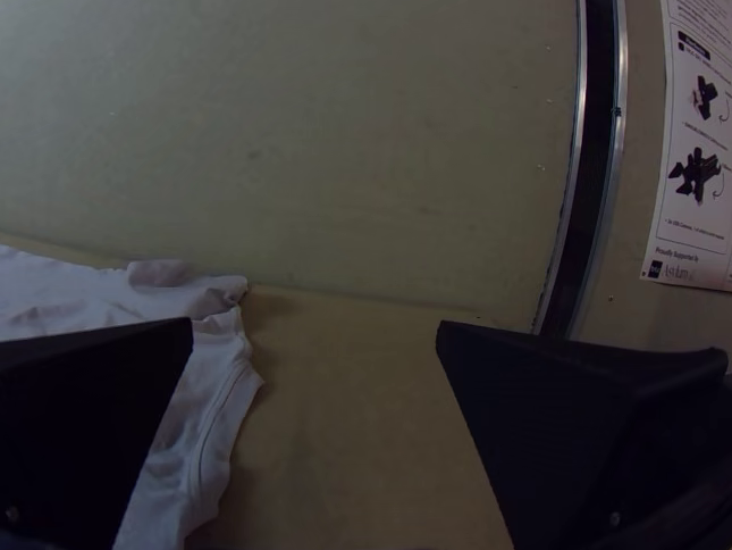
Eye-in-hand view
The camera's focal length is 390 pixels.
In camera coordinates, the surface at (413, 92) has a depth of 0.510 m.
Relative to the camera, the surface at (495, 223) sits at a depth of 0.572 m.
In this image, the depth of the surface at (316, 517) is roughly 0.205 m.
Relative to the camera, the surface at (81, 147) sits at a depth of 0.487 m.
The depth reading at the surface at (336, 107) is 0.508 m.
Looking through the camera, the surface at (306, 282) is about 0.575 m away.
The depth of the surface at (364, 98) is 0.507 m.
